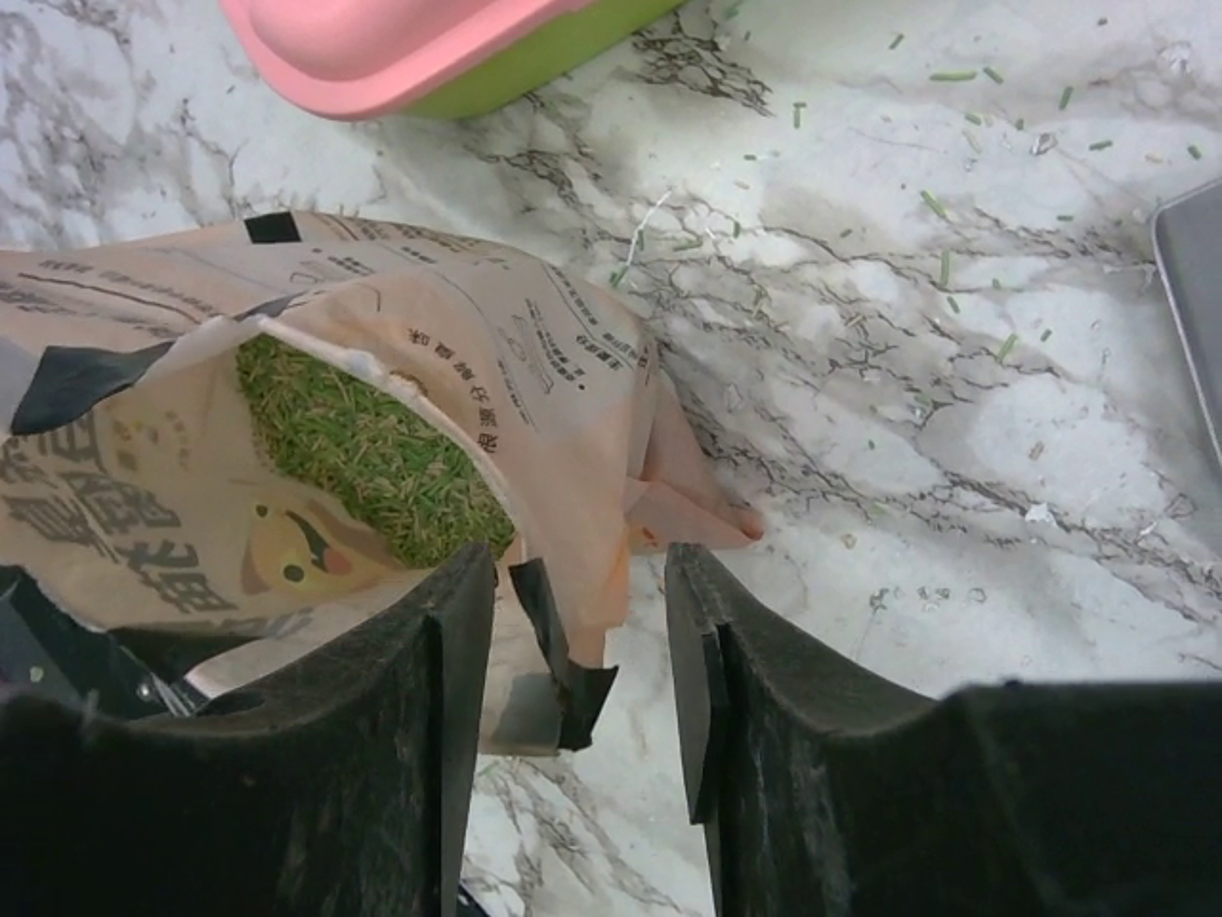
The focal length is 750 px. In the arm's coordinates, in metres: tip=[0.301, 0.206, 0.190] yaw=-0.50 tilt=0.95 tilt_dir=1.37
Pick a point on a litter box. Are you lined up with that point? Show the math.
Litter box: pixel (346, 58)
Spot straight below the gripper: (754, 507)
Offset right in the picture ≈ -0.126 m
Offset up in the picture ≈ 0.167 m
Picture right, in the arm's axes = (cos(yaw), sin(yaw)) = (cos(-0.50), sin(-0.50)) = (0.878, -0.479)
Picture up, in the arm's axes = (-sin(yaw), cos(yaw)) = (0.479, 0.878)
Move = offset right × picture right + offset up × picture up = -0.126 × (0.878, -0.479) + 0.167 × (0.479, 0.878) = (-0.031, 0.207) m
Goal = tip + move = (0.301, 0.206) + (-0.031, 0.207) = (0.270, 0.413) m
Distance to move = √((-0.031)² + 0.207²) = 0.209 m
Lined up (within 0.02 m)? 0.209 ≥ 0.02, so no
